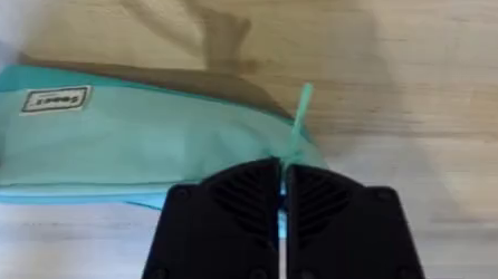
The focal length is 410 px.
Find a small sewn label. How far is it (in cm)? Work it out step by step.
Location: (56, 99)
Endpoints: (25, 102), (87, 97)
Size in pixels = √((87 - 25)² + (102 - 97)²) = 62 px
True size ≈ 3.4 cm
Distance from the camera = focal length · true size / size in pixels = 410 · 3.4 / 62 = 22.5 cm
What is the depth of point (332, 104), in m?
0.290
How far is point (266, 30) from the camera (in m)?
0.257
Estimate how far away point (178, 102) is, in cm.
22.5
